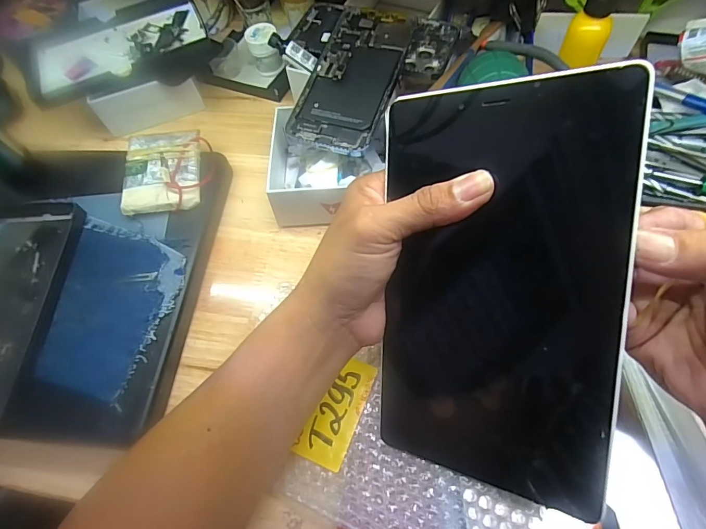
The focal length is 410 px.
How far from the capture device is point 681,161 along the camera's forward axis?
1.120 feet

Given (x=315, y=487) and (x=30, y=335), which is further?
(x=30, y=335)

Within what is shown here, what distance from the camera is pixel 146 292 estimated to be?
315mm

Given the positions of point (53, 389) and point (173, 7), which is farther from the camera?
point (173, 7)

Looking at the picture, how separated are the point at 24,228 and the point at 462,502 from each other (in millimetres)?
397

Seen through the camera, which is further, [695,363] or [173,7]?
[173,7]

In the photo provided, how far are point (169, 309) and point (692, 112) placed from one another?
46.3 centimetres

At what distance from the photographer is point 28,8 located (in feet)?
1.457

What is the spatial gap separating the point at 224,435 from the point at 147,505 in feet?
0.155

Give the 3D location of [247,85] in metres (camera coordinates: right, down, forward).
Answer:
(-0.116, -0.196, 0.448)

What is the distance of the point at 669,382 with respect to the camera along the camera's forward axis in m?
0.211

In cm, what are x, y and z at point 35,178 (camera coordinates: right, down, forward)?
(-29.6, -8.0, 38.1)

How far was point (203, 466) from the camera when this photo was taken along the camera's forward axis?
0.693 feet

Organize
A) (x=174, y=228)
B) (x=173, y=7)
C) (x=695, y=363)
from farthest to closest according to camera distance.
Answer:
1. (x=173, y=7)
2. (x=174, y=228)
3. (x=695, y=363)

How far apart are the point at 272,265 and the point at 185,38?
259 mm

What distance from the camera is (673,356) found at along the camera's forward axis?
211mm

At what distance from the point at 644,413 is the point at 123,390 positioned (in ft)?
1.122

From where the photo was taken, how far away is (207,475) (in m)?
0.212

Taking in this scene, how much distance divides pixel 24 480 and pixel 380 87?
403mm

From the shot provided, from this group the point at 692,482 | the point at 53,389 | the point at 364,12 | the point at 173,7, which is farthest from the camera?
the point at 173,7

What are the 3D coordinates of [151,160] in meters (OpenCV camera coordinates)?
(-0.181, -0.094, 0.367)

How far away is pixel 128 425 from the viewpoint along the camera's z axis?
0.277 m

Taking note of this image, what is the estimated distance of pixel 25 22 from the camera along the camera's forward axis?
435 millimetres
